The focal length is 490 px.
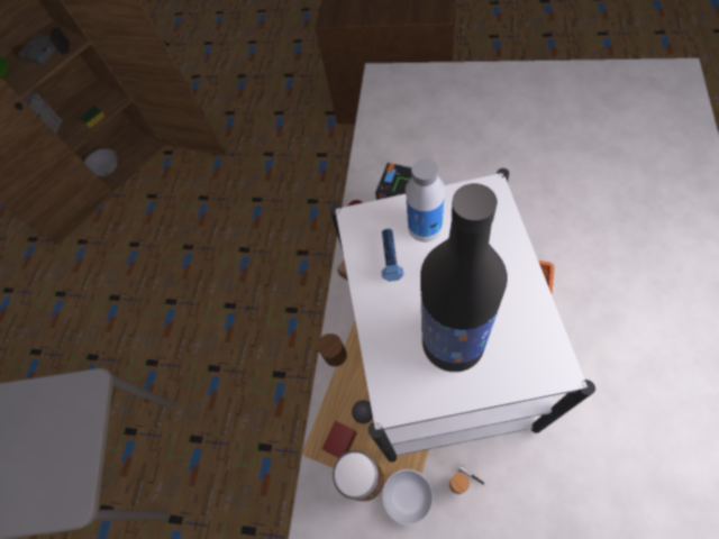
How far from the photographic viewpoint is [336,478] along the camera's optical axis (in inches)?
27.64

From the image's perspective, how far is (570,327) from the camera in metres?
0.883

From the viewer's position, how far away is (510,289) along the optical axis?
2.020ft

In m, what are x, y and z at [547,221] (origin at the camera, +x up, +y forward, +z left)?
(0.097, 0.984, -0.380)

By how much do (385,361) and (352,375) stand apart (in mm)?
312

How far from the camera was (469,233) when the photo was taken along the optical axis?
0.336m

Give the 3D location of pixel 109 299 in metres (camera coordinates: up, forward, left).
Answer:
(-0.131, 2.137, 1.097)

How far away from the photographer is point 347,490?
694mm

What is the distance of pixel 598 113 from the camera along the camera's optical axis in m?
1.090

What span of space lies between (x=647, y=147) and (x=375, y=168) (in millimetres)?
580

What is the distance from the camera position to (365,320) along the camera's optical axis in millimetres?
621

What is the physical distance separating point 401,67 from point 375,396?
934 millimetres

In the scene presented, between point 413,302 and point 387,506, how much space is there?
0.366 meters

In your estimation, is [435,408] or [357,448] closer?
[435,408]

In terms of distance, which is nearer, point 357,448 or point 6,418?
point 357,448

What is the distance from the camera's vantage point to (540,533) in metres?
0.746
